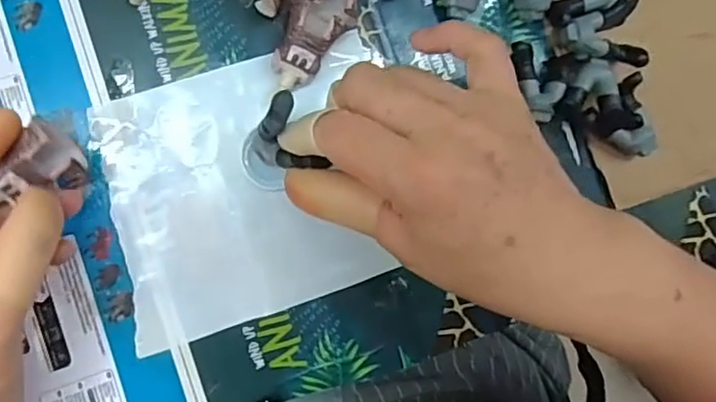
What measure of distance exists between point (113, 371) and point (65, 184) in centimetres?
9.2

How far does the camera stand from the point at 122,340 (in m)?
0.28

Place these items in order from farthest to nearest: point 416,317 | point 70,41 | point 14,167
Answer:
point 416,317 > point 70,41 > point 14,167

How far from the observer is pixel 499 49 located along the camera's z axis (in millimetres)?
241

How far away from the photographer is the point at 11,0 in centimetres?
25.8

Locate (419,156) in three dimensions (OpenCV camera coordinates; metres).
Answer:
(0.021, -0.016, 0.221)

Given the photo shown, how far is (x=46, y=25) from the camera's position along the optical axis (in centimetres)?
26.4

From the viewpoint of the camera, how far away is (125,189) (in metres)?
0.28

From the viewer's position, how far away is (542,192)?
23.5 cm

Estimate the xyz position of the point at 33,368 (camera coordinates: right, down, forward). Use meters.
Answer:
(-0.151, 0.079, 0.266)

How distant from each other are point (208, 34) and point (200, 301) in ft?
0.43

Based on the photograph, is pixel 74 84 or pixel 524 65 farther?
pixel 524 65

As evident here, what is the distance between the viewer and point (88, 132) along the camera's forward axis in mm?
270

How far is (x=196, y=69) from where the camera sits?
0.936ft

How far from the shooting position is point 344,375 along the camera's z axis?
305mm

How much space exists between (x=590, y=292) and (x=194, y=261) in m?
0.17

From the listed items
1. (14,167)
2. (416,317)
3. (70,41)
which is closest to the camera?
(14,167)

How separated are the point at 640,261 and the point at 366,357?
128 millimetres

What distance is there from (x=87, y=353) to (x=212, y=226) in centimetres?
8.3

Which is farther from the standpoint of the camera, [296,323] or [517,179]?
[296,323]

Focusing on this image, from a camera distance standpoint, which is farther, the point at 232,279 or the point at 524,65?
the point at 524,65

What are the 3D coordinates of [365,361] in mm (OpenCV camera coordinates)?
(1, 77, 305)

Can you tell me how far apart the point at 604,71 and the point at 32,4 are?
11.50 inches
